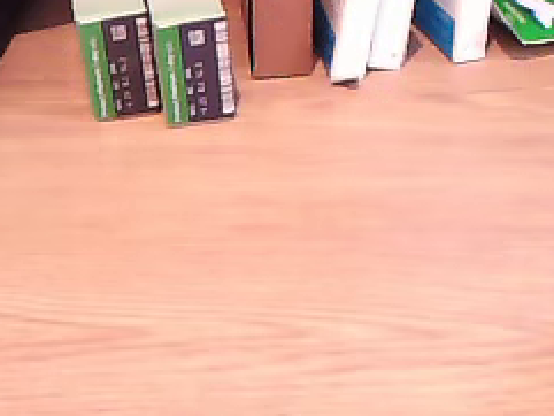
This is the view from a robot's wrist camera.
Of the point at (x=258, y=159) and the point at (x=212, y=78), the point at (x=212, y=78) is higher.
